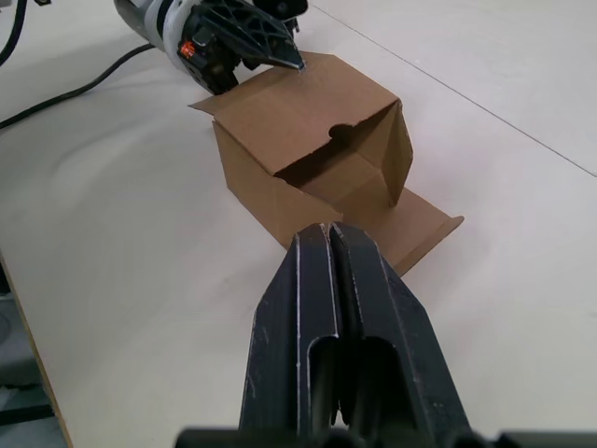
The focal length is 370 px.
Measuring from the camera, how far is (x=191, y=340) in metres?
0.215

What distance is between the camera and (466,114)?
0.321 m

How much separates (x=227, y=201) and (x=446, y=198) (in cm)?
16.0

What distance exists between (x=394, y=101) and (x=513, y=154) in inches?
5.23

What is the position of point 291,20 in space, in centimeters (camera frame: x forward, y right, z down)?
(27.0, -0.8, -14.9)

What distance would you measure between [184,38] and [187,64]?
1.7cm

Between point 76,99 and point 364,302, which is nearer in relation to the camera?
point 364,302

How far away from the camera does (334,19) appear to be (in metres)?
0.428

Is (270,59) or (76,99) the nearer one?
(270,59)

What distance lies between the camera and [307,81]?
235mm

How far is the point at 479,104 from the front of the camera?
0.331 m

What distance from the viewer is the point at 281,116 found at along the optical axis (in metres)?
0.219

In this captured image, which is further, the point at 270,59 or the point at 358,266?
the point at 270,59

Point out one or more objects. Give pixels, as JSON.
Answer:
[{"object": "table", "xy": [504, 271]}]

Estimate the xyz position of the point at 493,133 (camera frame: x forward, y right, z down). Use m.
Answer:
(0.306, 0.161, -0.073)

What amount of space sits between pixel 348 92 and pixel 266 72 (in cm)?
5.6

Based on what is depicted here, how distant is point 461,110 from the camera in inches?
12.80

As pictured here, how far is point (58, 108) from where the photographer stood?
34.4cm
